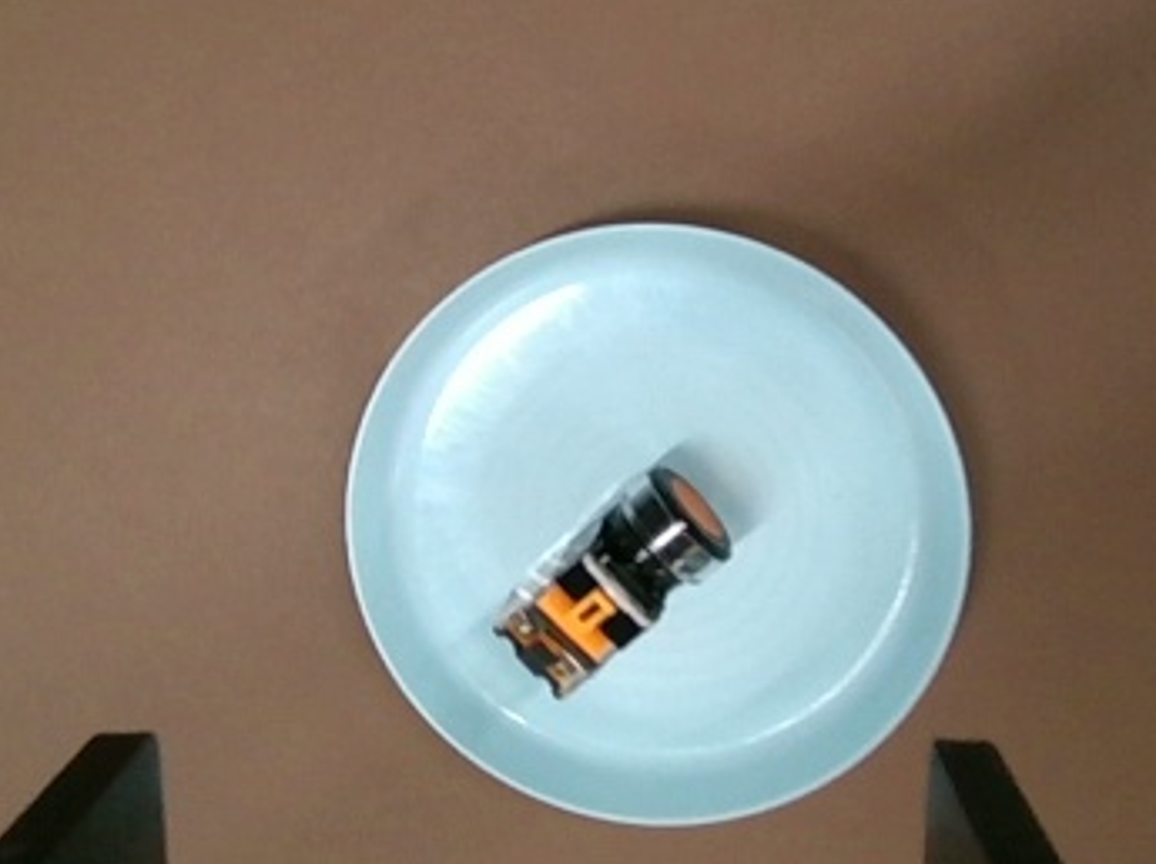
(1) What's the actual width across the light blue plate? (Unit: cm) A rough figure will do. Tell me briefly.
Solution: I'd estimate 18 centimetres.
